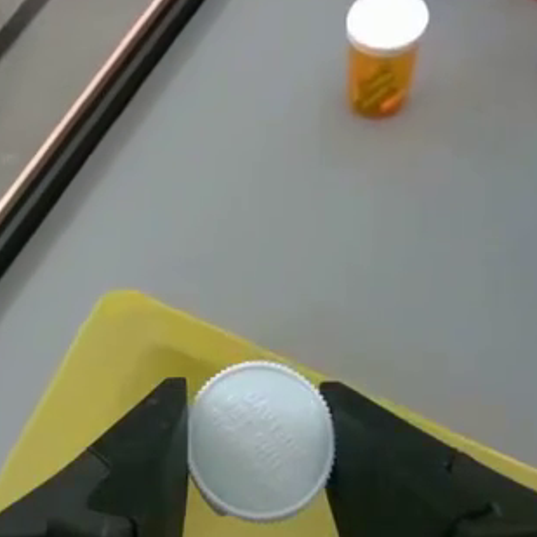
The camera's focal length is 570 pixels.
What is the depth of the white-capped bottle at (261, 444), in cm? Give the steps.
Physical span ≈ 2.6 cm
Edge pixels: (261, 362), (261, 522)
Apparent span = 522 - 362 = 160 px
Distance = focal length * physical span / apparent span = 570 * 2.6 / 160 = 9.3 cm
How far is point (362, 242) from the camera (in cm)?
33.9
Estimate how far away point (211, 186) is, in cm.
37.0
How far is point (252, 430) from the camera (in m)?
0.092
